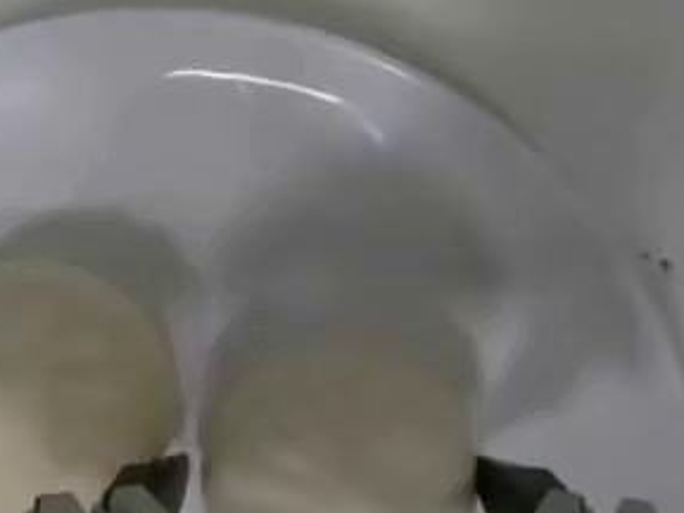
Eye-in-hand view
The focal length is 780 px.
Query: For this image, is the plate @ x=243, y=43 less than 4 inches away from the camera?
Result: No.
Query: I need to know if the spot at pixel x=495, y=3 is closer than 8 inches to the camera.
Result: No.
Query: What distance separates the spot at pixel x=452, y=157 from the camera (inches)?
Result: About 9.2 inches.
